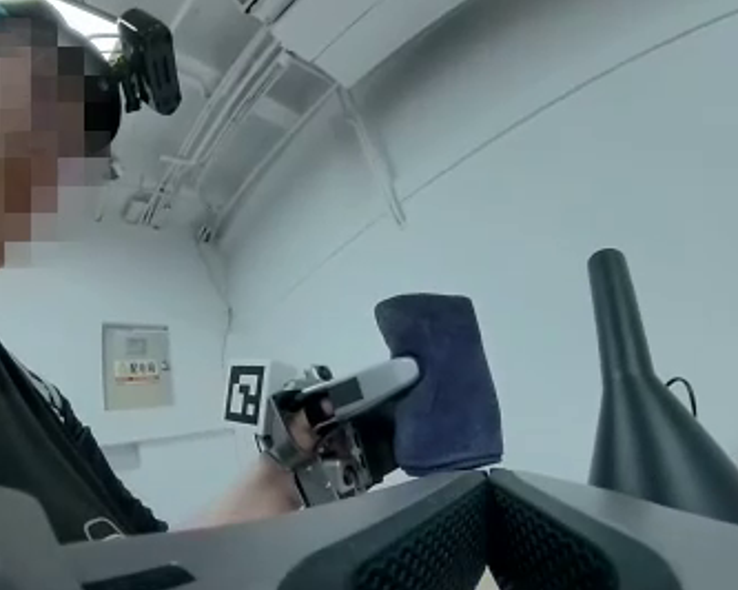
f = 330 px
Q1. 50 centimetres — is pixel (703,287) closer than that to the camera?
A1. Nope.

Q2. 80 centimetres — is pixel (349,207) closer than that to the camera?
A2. Nope.

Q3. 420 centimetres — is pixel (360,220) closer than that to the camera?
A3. Yep.

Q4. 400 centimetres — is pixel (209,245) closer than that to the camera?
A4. Yep.

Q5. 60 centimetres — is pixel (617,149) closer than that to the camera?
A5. Nope.

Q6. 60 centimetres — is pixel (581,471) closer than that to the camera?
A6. Nope.

